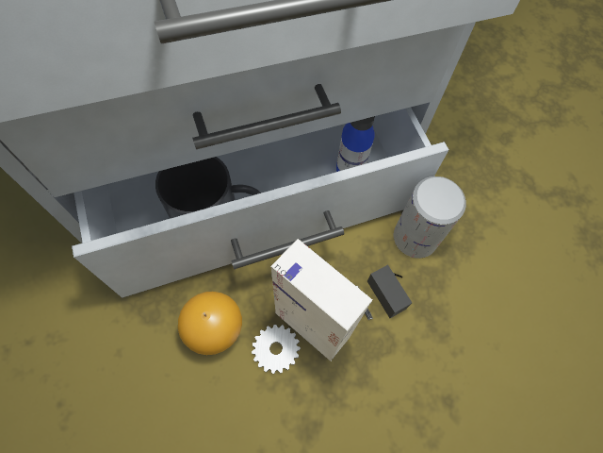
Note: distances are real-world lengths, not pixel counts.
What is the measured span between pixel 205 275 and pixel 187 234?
0.447ft

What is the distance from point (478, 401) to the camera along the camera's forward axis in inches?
21.80

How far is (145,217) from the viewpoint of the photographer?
0.63 meters

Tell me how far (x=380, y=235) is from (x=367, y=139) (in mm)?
146

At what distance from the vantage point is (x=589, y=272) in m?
0.63

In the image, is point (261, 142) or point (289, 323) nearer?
point (261, 142)

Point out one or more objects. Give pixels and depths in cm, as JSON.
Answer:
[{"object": "bottle", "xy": [355, 143], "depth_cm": 58.0}, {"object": "gear", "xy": [266, 344], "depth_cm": 57.1}, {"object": "block", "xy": [388, 291], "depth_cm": 57.8}, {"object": "box", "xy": [317, 299], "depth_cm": 41.8}]

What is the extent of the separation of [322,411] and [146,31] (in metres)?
0.45

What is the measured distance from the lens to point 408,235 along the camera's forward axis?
58.6cm

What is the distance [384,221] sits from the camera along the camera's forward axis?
656 mm

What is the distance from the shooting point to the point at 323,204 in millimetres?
539

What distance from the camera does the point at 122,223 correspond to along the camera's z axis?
62.5 centimetres

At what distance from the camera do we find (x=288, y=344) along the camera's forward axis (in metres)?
0.57

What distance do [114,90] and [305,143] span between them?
404 mm

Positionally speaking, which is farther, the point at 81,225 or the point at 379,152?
the point at 379,152

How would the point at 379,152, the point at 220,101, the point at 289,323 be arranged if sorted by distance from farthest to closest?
1. the point at 379,152
2. the point at 289,323
3. the point at 220,101

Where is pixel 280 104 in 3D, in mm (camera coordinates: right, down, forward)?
(-20, -119, 443)

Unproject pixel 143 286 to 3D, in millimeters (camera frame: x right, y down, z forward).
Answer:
(-193, 73, 575)
